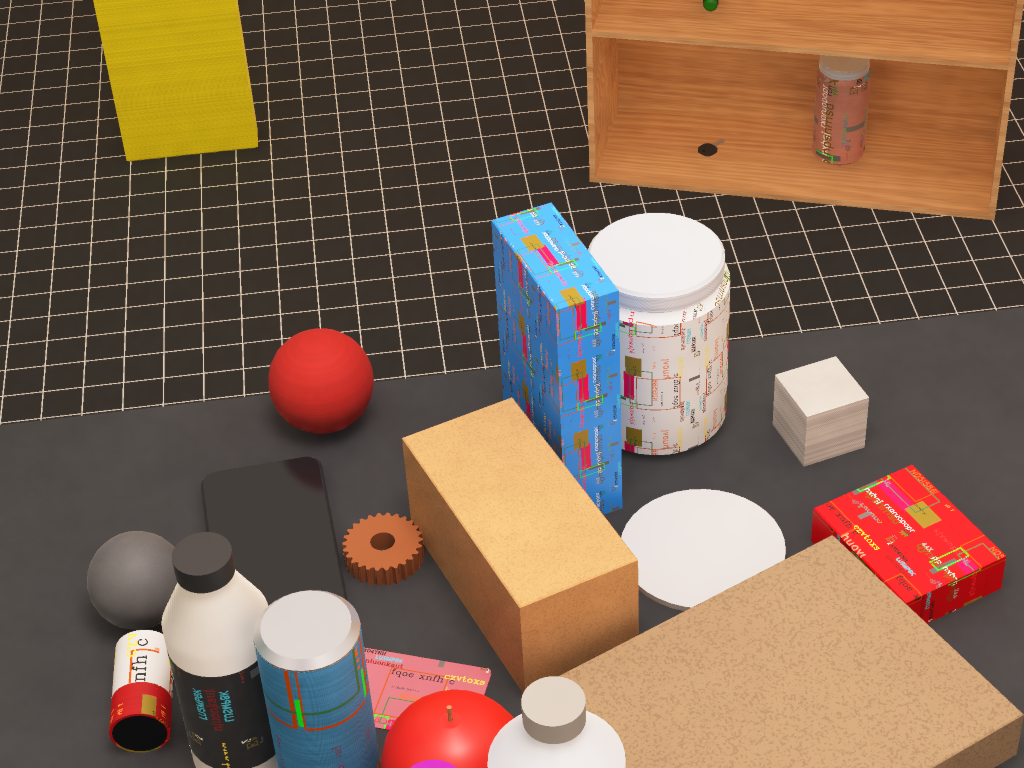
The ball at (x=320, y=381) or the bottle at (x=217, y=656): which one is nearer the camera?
the bottle

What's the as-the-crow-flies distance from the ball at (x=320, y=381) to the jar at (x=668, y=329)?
approximately 0.22 m

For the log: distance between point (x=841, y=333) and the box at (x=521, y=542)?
approximately 0.34 m

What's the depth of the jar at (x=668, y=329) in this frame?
approximately 1.21 m

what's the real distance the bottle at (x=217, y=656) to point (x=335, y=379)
approximately 0.28 m

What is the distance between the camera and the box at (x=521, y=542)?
approximately 1.13 m

